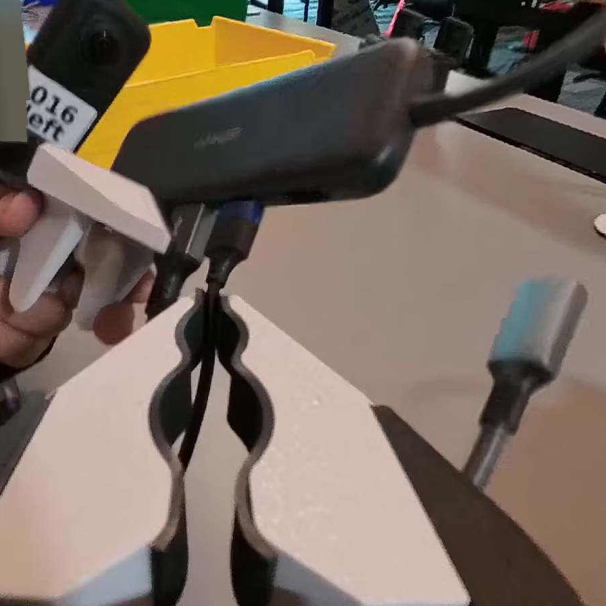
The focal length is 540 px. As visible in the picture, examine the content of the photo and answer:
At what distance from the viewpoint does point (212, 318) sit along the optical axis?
0.13m

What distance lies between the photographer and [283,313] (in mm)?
381

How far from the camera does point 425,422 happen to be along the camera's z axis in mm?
311

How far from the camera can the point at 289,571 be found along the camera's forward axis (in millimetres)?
67

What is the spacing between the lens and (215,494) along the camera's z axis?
0.26 meters

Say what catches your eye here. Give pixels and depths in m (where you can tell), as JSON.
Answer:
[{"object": "hub", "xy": [274, 140], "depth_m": 0.151}, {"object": "thin black cable", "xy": [200, 388]}]

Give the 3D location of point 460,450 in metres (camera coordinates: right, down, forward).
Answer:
(0.079, 0.079, 0.297)

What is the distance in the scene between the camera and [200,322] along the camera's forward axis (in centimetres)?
12.3

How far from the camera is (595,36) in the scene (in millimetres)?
135

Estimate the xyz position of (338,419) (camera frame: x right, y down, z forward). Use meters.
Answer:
(0.005, 0.020, 0.092)

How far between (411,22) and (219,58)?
30.2 cm

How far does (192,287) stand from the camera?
0.40 m
